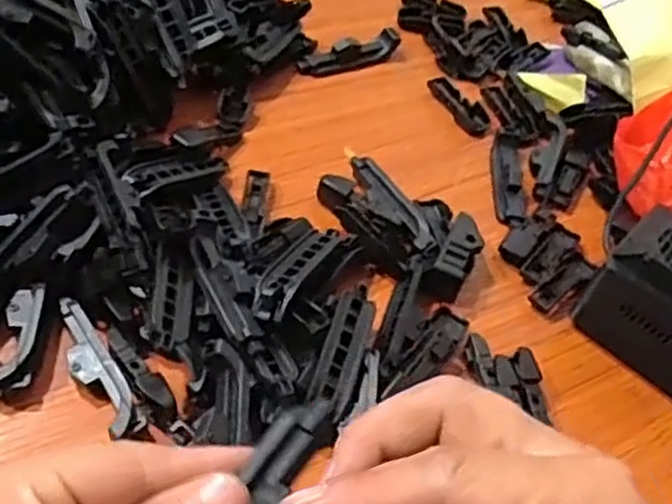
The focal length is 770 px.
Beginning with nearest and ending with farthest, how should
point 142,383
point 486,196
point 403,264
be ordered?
point 142,383 → point 403,264 → point 486,196

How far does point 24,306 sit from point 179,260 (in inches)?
2.77

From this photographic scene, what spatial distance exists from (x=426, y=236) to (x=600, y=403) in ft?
0.389

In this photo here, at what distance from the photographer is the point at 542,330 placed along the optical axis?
396 mm

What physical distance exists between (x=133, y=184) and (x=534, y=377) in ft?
0.691

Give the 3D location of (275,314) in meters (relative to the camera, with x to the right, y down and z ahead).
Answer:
(-0.026, 0.027, 0.335)

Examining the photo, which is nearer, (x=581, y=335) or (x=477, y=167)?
(x=581, y=335)

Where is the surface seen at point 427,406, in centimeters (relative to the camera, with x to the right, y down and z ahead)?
(2.4, 4.0, 20.0)

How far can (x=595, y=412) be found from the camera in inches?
14.38

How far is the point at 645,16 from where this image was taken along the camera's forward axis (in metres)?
0.484

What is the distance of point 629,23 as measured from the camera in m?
0.489

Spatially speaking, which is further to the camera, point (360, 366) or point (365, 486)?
point (360, 366)

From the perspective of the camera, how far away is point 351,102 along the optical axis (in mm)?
496

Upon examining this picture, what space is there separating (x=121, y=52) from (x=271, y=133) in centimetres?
10.1

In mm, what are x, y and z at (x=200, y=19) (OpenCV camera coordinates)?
(-80, -138, 455)

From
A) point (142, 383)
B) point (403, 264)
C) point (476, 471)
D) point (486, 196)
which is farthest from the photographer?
point (486, 196)

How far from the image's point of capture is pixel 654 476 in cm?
35.5

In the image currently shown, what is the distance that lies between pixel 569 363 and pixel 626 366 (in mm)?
32

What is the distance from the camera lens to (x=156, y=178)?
38.5 cm

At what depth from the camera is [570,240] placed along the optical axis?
1.433 ft

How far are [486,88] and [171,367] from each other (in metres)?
0.296

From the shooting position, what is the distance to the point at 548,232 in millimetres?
433
